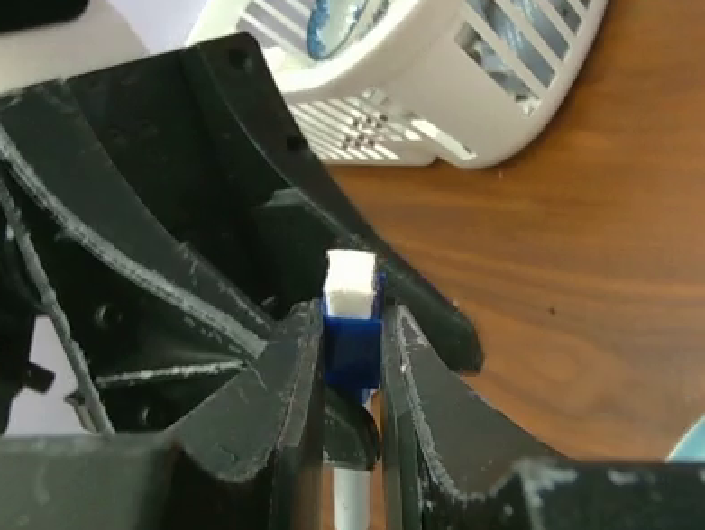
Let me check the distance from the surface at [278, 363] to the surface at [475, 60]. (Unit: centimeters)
37.5
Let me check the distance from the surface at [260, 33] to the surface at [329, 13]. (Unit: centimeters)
7.8
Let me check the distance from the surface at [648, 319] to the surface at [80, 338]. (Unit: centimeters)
30.4
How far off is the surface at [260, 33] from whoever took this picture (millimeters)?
740
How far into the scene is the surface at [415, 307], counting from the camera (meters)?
0.175
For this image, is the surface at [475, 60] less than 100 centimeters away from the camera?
yep
